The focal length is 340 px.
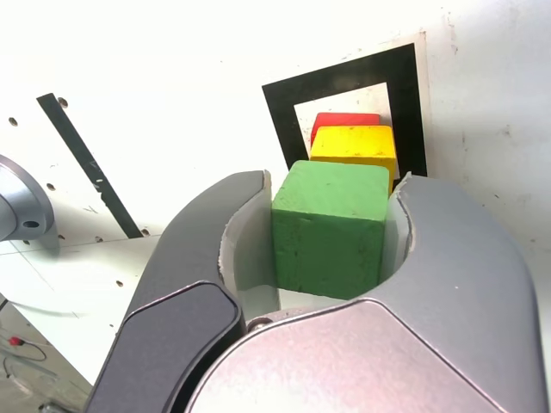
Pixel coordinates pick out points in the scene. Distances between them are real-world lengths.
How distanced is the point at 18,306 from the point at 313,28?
0.551 m

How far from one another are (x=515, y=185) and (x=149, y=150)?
10.85 inches

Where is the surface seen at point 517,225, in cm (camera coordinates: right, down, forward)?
(17.8, 1.4, 24.2)

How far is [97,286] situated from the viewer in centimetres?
41.3

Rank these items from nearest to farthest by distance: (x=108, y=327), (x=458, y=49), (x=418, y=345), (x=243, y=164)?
(x=418, y=345), (x=458, y=49), (x=243, y=164), (x=108, y=327)

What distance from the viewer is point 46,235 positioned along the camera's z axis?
37.7 cm

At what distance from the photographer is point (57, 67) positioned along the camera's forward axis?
0.257 meters

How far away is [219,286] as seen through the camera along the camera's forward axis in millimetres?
74

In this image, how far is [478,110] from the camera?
20.6 cm

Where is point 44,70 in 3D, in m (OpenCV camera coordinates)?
(-0.179, -0.107, 0.261)

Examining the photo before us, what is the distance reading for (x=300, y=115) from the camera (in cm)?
23.4

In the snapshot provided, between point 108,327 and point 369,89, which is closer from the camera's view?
point 369,89

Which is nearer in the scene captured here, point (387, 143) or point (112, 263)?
point (387, 143)

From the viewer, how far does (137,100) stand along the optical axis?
257 mm

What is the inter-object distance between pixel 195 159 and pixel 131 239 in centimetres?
13.3

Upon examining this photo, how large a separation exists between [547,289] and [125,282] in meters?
0.413

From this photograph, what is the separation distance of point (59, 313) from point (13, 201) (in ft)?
0.716

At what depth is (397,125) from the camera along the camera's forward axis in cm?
22.3

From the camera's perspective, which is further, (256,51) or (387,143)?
(256,51)

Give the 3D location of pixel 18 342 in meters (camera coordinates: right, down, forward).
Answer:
(-1.815, 0.964, 2.376)

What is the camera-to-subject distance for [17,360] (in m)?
2.549

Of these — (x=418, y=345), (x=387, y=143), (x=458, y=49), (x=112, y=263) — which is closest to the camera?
(x=418, y=345)

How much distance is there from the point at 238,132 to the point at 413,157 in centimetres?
12.7
